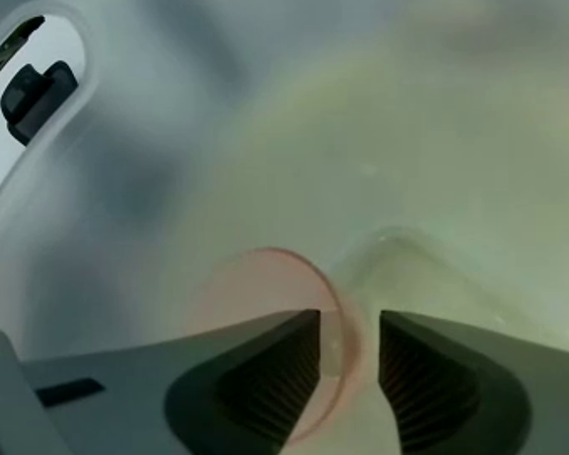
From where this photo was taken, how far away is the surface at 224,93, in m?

0.315 meters.

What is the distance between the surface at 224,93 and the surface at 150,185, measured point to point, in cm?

17.0 centimeters.

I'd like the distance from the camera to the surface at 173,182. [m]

0.355 meters.

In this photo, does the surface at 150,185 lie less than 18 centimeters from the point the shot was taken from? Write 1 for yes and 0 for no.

0

